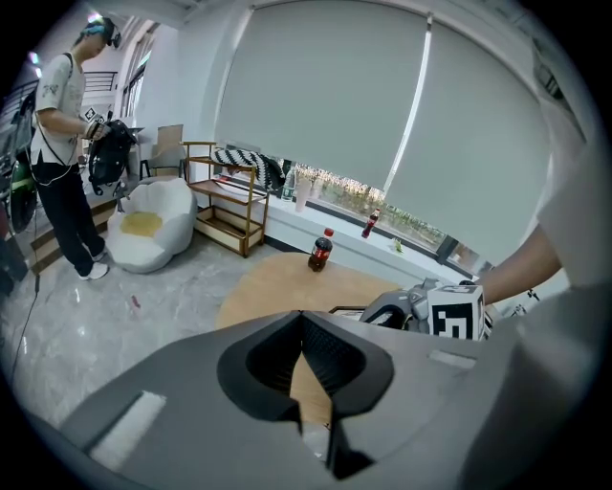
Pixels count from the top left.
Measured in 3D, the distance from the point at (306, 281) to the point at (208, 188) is 1107 mm.
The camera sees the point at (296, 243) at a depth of 1256 mm.
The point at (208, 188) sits 1009 mm from the camera.
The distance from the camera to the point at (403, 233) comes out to 1235 mm.
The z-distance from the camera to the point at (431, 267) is 997 mm.
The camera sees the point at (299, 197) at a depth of 1130 mm.
